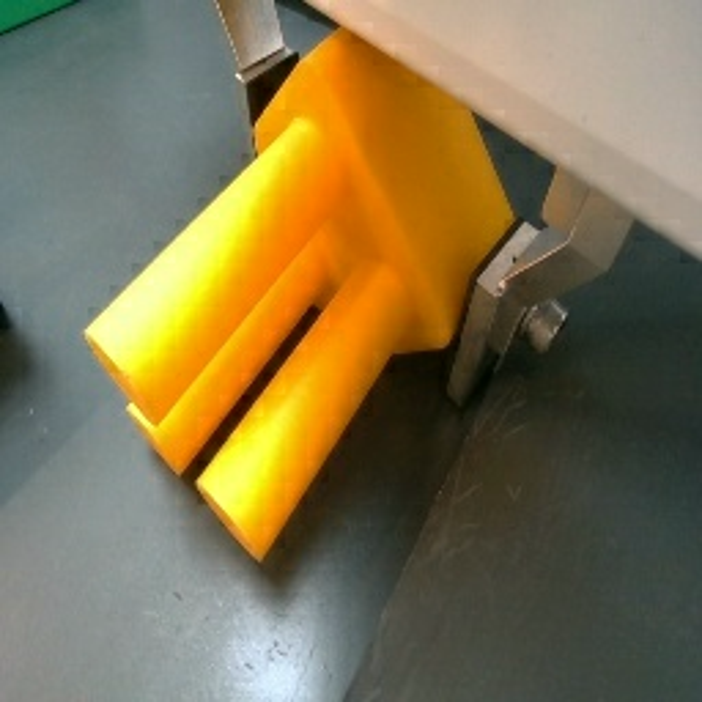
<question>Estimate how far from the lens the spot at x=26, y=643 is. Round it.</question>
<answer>about 4 in</answer>
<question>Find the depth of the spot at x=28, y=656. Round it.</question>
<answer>about 4 in</answer>
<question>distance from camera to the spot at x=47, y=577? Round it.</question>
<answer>about 4 in</answer>
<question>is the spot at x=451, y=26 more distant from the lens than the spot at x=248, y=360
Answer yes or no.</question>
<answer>no</answer>
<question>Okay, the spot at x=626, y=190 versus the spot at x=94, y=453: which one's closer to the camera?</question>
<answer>the spot at x=626, y=190</answer>
